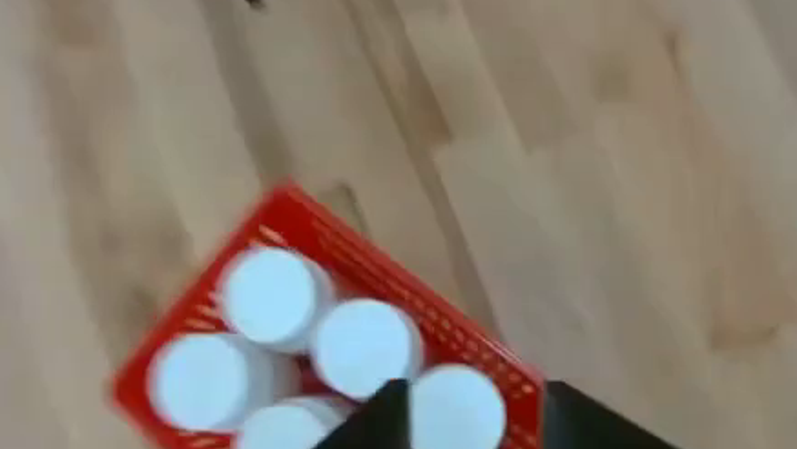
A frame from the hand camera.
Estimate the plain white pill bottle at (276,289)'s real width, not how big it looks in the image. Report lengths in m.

0.039

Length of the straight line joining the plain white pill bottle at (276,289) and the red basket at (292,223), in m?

0.041

